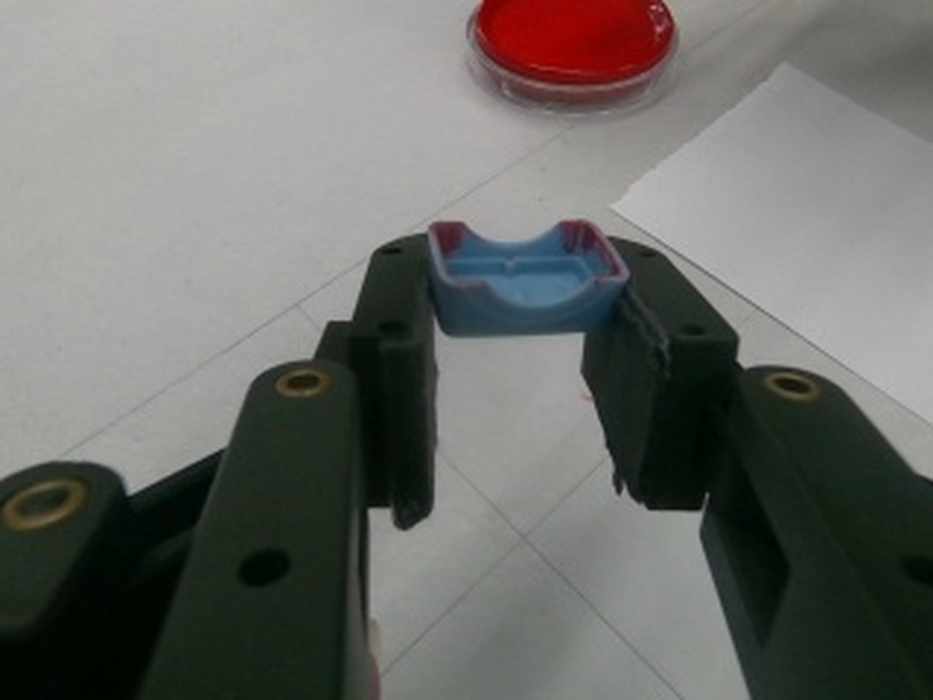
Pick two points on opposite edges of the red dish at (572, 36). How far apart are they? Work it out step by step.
Actual size ~ 7.1 cm
Edge pixels: (479, 52), (672, 52)
Size in pixels = 672 - 479 = 193 px
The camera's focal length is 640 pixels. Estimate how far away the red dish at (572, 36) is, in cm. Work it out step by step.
Distance from the camera = focal length * actual size / size in pixels = 640 * 7.1 / 193 = 23.5 cm
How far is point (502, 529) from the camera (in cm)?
14.5
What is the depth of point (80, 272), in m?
0.190
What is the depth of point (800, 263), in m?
0.189
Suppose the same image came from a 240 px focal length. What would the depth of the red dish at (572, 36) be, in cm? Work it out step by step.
Distance from the camera = focal length * actual size / size in pixels = 240 * 7.1 / 193 = 8.8 cm
